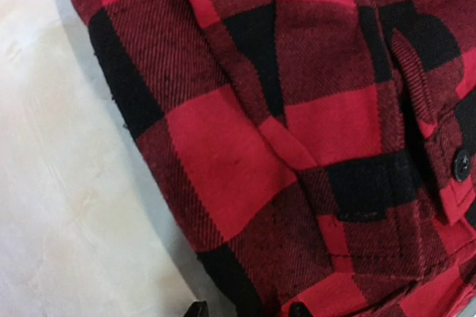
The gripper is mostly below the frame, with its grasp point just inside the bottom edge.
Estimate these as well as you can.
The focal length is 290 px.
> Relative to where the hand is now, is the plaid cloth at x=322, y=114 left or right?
right
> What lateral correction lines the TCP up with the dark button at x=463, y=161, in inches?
right 3 in
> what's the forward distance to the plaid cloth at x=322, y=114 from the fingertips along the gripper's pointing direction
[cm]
approx. 3 cm
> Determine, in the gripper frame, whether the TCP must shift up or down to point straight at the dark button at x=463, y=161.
up
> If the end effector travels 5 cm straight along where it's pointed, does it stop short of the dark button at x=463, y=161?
no
